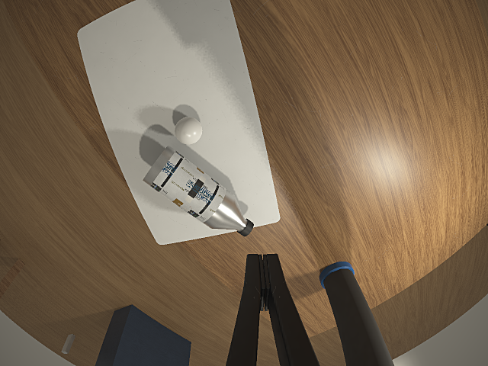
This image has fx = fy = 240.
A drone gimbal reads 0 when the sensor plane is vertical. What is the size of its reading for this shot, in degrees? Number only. 64
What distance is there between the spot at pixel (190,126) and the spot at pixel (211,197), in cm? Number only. 11
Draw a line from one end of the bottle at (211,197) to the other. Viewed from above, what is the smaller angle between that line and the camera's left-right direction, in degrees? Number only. 42
